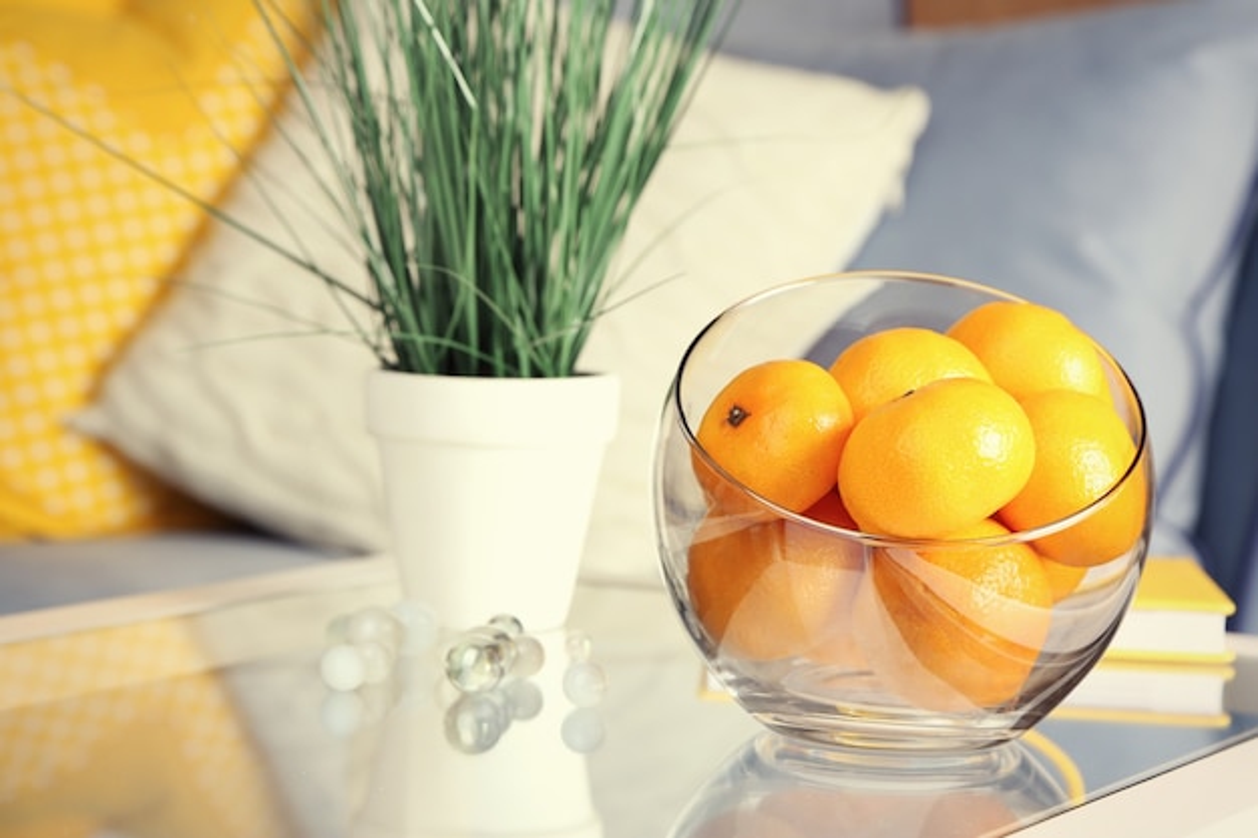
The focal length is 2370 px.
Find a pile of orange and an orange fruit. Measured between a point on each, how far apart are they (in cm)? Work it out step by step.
Pile of orange: pixel (921, 487), depth ≈ 76.9 cm
Orange fruit: pixel (937, 459), depth ≈ 76.9 cm
Gap across the image ≈ 1.1 cm
Depth gap = 76.9 - 76.9 = 0.0 cm
Total distance = sqrt(gap across the image^2 + depth gap^2) = sqrt(1.1^2 + 0.0^2) = 1.1 cm
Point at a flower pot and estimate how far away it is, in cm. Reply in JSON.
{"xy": [491, 487], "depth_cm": 98.2}
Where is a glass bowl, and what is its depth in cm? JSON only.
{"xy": [855, 585], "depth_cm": 78.2}
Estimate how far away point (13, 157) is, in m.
1.429
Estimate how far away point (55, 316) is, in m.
1.432
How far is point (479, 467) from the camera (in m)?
0.981
